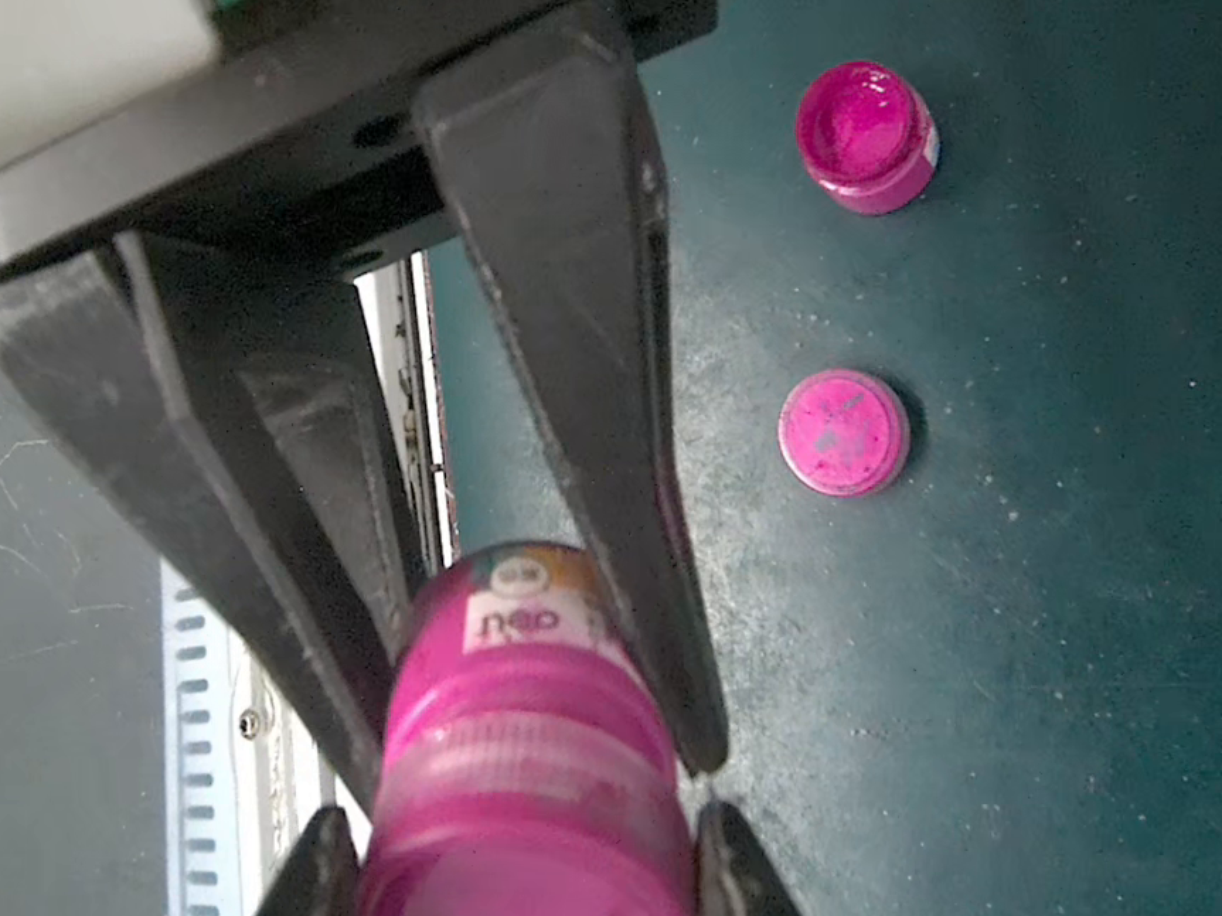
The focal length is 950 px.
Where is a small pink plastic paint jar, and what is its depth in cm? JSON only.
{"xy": [530, 861], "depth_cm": 8.3}
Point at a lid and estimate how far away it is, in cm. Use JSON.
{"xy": [841, 414], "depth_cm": 26.3}
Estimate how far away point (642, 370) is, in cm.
9.6
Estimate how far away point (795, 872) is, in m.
0.259
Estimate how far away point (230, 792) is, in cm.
36.5
